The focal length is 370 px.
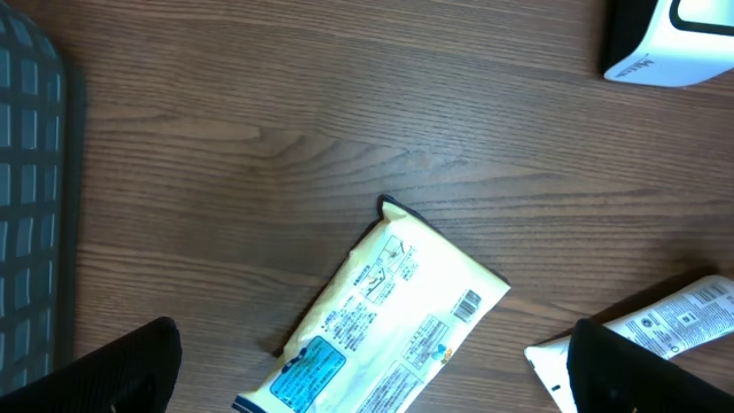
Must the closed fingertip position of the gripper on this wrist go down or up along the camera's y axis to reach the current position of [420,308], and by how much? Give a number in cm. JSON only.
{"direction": "down", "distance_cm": 5.1}

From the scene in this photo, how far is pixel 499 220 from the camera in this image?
347 millimetres

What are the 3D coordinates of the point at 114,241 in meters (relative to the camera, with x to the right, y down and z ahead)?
(-0.227, 0.030, 0.330)

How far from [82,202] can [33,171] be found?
7.8cm

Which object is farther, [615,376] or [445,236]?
[445,236]

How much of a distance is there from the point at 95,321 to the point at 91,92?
0.670 feet

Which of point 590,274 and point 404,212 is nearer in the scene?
point 404,212

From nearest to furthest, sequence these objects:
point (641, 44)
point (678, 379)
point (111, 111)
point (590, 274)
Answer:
point (678, 379)
point (641, 44)
point (111, 111)
point (590, 274)

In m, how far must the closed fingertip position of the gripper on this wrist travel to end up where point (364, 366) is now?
0.23

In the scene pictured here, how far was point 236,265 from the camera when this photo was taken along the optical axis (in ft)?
1.11

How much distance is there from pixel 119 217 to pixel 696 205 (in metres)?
0.54

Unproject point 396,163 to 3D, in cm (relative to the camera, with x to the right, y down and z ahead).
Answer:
(2.5, -4.0, 33.8)

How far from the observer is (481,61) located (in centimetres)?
33.6

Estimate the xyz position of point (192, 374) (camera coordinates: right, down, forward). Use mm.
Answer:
(-163, 155, 343)

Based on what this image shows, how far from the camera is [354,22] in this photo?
0.33 metres

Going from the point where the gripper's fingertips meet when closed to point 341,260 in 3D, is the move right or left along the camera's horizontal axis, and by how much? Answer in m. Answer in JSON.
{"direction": "left", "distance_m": 0.024}

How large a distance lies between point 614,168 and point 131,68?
0.45 m

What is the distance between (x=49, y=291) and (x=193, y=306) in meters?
0.10

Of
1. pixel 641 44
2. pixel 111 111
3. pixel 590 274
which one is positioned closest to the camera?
pixel 641 44

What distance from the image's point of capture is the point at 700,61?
28.9cm

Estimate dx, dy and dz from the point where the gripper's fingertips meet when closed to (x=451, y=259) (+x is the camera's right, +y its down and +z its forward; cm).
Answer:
(7.1, 1.0, 22.0)

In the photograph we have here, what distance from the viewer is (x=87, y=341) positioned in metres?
0.34

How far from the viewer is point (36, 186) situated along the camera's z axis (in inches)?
10.12

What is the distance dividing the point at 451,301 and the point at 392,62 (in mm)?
214

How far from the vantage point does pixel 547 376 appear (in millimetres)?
347

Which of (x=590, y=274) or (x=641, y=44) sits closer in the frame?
(x=641, y=44)

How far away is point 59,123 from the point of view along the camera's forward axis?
27.5 cm
